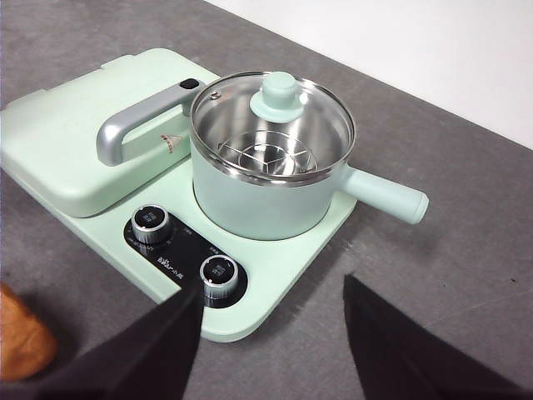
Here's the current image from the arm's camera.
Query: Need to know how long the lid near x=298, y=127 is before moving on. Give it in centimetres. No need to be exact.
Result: 15cm
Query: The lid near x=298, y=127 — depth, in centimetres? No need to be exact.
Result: 40cm
